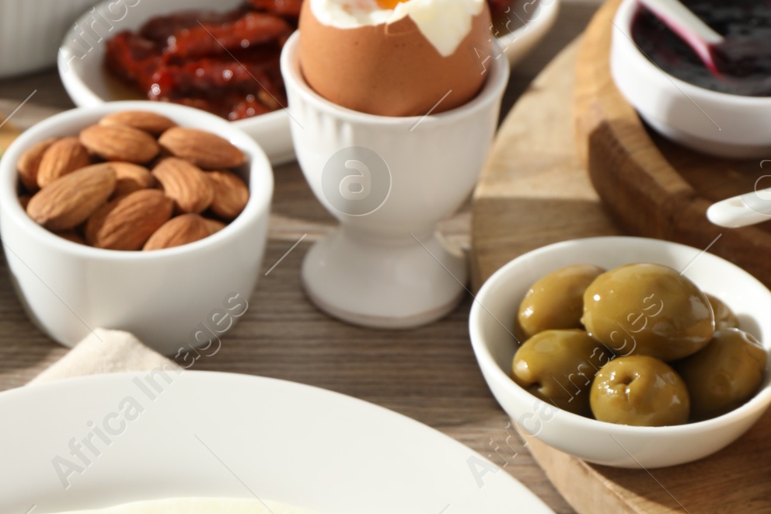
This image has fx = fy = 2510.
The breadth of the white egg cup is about 5.9 cm.
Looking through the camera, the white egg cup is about 70.6 cm away.
